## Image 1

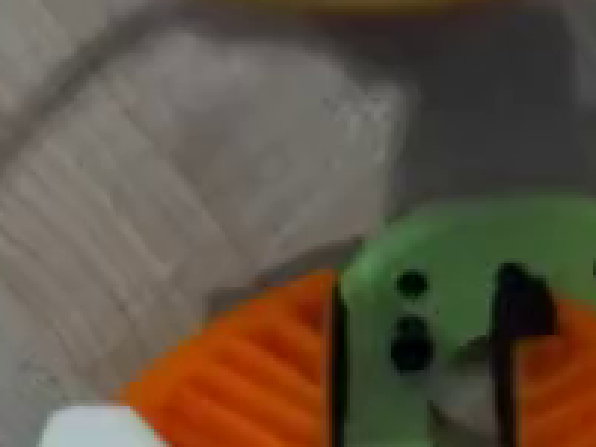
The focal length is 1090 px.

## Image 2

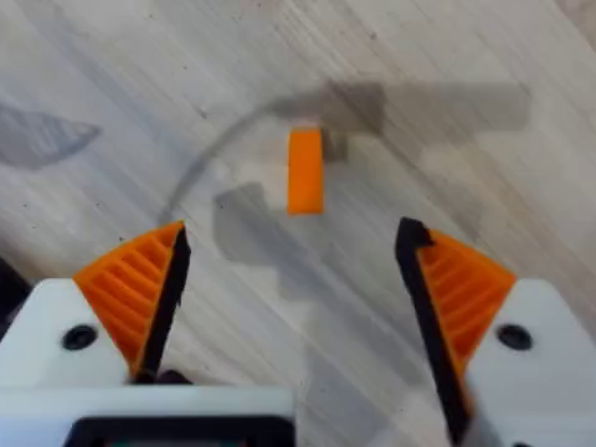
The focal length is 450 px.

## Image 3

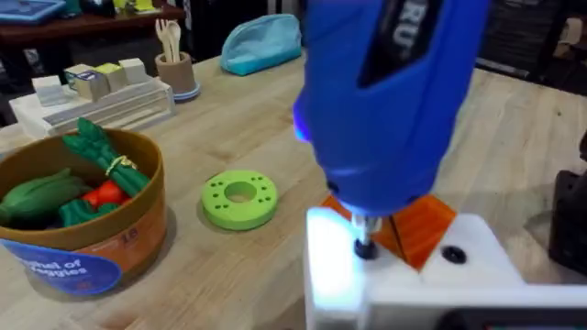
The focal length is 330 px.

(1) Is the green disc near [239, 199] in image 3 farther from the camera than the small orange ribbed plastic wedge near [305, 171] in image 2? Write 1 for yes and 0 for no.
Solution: 1
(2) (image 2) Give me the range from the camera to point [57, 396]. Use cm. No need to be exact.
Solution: 12 cm.
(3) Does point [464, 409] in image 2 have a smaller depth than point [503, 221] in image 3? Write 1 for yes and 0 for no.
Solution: 1
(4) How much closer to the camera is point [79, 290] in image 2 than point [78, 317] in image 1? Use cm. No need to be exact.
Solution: 7 cm.
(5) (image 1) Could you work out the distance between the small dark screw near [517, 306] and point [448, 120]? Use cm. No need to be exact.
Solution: 5 cm.
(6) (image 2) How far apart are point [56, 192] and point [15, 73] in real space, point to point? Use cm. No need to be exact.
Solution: 9 cm.
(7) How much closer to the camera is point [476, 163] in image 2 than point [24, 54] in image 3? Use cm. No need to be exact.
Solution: 192 cm.
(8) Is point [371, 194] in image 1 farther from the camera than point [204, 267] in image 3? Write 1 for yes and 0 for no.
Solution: 0
